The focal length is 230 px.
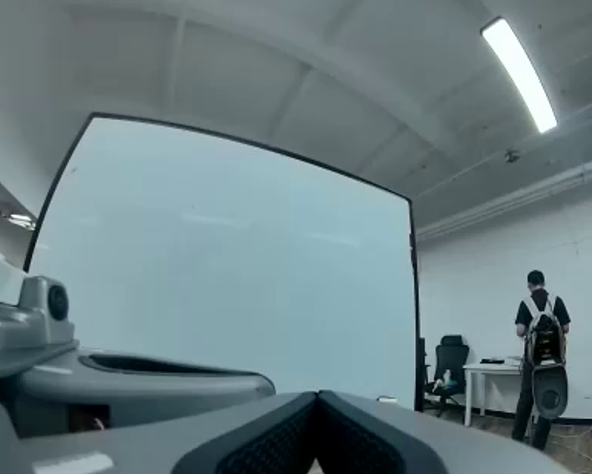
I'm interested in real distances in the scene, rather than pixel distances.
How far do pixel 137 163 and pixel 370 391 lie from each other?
3.425 ft

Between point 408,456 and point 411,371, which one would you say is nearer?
point 408,456

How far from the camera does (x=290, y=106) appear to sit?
2638mm

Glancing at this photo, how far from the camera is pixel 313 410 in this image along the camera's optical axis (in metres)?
0.082

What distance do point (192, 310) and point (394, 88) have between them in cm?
273.4

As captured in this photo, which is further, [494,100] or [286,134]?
[286,134]

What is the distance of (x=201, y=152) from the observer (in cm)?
73.2

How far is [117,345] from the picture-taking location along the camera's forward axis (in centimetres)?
46.9

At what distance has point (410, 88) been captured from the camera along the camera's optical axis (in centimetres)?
213.2

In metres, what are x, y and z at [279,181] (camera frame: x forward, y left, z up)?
(0.775, 0.054, 0.183)

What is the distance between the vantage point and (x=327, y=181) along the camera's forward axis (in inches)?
32.67

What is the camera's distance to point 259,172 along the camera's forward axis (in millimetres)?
765

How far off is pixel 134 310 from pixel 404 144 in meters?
3.196

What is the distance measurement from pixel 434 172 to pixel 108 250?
11.607 ft

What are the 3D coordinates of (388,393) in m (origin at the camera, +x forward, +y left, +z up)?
(0.641, -0.316, -0.531)

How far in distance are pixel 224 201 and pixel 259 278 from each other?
0.255 m

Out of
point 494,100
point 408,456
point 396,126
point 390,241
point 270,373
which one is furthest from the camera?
point 396,126

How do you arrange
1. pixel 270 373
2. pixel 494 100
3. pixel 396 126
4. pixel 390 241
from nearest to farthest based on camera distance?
1. pixel 270 373
2. pixel 390 241
3. pixel 494 100
4. pixel 396 126

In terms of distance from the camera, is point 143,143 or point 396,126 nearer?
point 143,143

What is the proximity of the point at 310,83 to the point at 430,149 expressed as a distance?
65.88 inches

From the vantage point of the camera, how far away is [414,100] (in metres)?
2.228

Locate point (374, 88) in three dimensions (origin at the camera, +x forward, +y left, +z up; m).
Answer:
(2.244, -0.798, 1.612)

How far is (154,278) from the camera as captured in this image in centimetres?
56.1
